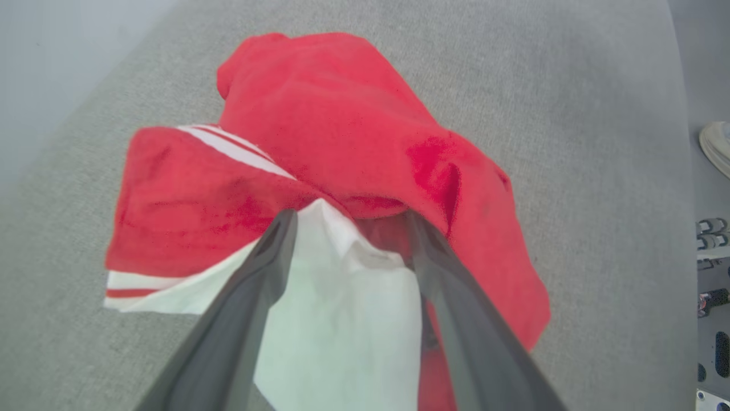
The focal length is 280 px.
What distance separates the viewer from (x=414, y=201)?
94 millimetres

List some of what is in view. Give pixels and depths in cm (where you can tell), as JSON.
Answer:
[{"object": "white sleeve", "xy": [342, 308]}, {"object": "garment", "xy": [342, 131], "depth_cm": 10.9}]

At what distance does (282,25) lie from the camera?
0.784 ft

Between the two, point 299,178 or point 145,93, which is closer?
point 299,178

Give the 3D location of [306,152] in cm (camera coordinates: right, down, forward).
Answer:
(-2.3, -1.8, 11.4)

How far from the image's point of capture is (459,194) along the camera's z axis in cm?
9.4

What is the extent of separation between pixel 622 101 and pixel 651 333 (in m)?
0.178

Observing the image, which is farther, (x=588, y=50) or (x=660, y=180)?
(x=588, y=50)

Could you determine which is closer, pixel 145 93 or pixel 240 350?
pixel 240 350

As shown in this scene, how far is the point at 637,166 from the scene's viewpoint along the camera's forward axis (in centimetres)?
20.1

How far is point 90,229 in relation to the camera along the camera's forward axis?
0.171 meters

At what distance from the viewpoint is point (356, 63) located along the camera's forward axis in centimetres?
15.1

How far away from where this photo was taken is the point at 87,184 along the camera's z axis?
7.33 inches

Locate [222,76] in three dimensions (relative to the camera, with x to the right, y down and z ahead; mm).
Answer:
(-94, -79, 183)

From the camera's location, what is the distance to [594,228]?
17.8 centimetres

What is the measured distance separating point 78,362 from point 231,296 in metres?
0.156

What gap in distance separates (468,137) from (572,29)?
169 millimetres

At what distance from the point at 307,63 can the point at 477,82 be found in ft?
0.456
